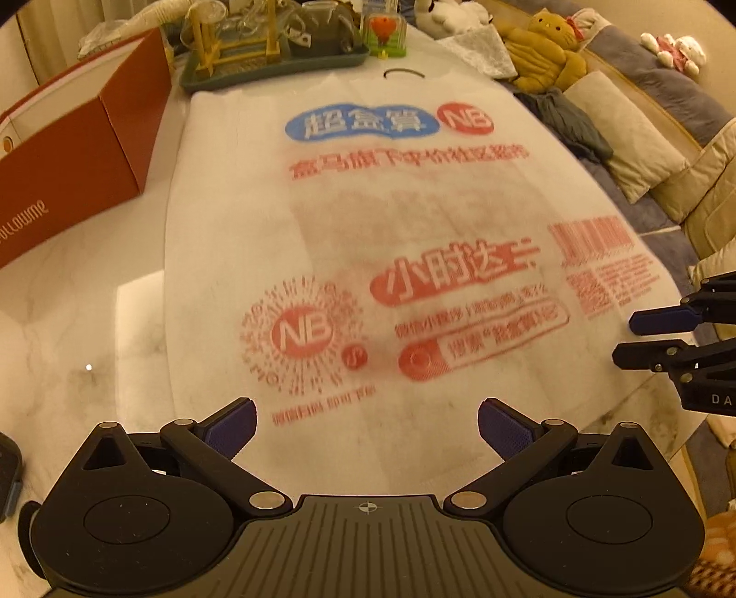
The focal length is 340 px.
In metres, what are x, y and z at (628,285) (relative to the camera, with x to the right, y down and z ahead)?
(0.204, -0.027, 0.213)

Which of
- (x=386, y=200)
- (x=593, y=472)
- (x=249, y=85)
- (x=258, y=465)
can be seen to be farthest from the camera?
(x=249, y=85)

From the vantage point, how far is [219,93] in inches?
12.04

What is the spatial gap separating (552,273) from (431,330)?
0.334 ft

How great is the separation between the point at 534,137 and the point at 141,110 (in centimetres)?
39.4

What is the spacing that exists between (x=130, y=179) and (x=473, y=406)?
11.76 inches

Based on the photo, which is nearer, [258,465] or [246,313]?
[258,465]

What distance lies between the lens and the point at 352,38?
0.350 meters

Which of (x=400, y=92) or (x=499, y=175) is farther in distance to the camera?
(x=400, y=92)

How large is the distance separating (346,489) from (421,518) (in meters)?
0.099

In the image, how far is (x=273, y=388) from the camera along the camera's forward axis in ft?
0.529

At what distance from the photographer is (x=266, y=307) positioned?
0.597ft

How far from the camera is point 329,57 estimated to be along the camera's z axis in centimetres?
33.0

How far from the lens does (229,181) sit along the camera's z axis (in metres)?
0.229

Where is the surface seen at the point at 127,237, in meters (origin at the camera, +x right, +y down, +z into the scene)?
(-0.177, -0.061, 0.200)

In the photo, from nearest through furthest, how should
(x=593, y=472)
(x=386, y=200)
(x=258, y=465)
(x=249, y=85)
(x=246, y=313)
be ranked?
(x=593, y=472), (x=258, y=465), (x=246, y=313), (x=386, y=200), (x=249, y=85)

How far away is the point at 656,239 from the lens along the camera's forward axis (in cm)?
72.8

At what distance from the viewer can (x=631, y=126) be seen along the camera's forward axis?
742 mm

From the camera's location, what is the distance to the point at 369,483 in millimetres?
144

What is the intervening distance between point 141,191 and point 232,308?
0.153 metres

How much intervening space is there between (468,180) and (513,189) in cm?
4.0

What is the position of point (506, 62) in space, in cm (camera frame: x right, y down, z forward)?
(54.8, -102.4, 99.4)
